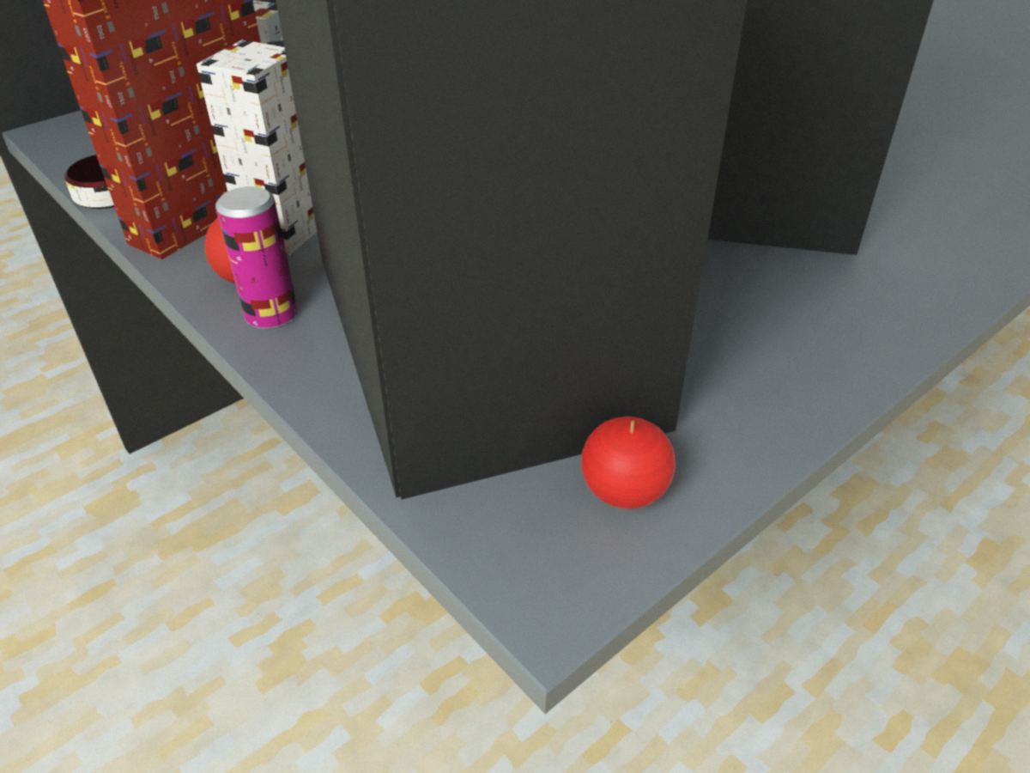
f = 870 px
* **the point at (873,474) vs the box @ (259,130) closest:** the box @ (259,130)
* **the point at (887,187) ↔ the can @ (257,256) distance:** 76.4cm
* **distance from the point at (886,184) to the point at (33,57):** 114.4cm
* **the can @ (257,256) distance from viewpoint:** 80.9cm
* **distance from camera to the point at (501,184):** 54.5cm
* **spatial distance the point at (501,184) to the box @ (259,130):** 43.5cm
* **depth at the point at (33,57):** 118.7cm
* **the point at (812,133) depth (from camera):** 88.4cm
